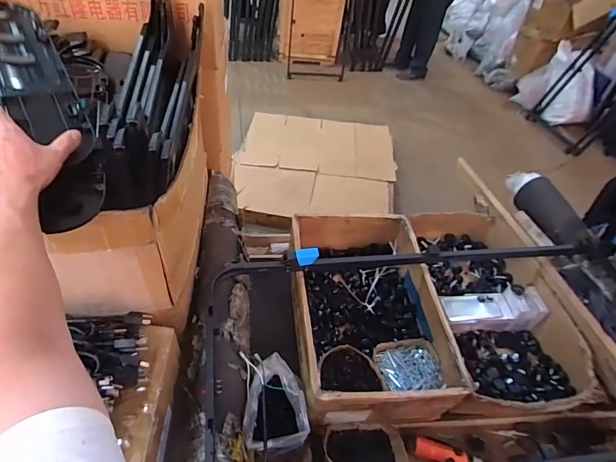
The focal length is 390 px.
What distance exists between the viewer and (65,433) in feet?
0.881

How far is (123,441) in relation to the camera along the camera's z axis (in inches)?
24.58

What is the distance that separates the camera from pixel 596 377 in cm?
97.6

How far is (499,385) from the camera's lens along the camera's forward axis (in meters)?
0.991

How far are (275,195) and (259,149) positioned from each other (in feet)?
1.395

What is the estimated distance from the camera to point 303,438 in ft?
2.574

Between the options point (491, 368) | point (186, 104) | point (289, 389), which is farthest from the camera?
point (491, 368)

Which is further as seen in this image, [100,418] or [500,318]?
[500,318]

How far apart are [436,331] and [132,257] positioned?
2.357 ft

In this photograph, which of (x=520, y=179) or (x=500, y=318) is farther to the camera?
(x=520, y=179)

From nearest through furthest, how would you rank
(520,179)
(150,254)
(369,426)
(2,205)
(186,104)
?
1. (2,205)
2. (150,254)
3. (186,104)
4. (369,426)
5. (520,179)

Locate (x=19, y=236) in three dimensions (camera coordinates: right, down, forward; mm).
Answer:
(-309, 6, 399)

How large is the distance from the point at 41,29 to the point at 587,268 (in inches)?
55.55

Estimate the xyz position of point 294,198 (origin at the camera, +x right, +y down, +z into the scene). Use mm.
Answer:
(-83, -193, 2301)

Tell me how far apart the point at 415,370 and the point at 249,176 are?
1679mm

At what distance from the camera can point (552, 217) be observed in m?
1.262

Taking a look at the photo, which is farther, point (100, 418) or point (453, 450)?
point (453, 450)

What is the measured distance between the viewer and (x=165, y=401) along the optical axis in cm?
71.6

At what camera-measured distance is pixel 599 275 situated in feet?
3.529

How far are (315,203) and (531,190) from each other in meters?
1.167

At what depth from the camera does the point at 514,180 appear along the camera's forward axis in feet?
4.646

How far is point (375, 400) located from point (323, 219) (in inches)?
20.83

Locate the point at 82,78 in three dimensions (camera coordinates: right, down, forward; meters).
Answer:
(-0.462, -0.311, 0.772)
